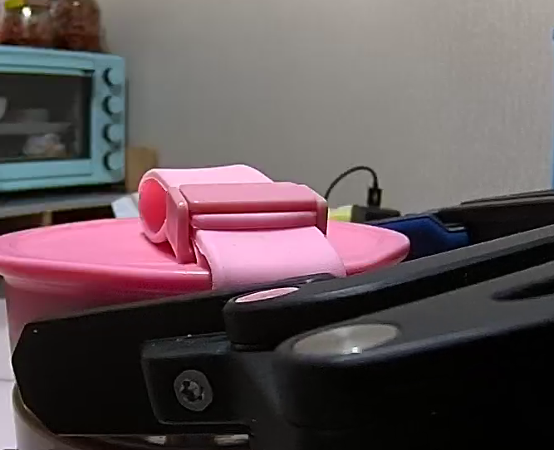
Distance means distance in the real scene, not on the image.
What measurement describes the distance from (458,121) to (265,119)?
363mm

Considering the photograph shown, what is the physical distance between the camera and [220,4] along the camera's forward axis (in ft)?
3.929

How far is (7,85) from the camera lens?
1.090 m

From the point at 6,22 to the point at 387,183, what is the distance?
0.773 m

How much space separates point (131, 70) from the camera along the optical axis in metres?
1.299

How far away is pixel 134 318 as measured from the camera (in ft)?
0.311

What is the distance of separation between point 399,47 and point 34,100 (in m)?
0.689

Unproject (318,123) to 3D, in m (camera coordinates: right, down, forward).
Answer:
(0.078, -0.186, 1.135)

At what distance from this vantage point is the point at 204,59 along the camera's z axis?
1223mm

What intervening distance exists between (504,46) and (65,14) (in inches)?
33.22

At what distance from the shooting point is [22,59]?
3.580 ft

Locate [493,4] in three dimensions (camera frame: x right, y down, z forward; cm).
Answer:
(37.8, -38.4, 98.3)

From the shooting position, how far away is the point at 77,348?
97mm

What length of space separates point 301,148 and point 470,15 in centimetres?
39.7

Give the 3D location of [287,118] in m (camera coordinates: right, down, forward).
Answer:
(0.023, -0.198, 1.158)

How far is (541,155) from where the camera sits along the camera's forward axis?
969mm

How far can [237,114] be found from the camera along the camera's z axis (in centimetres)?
120.3
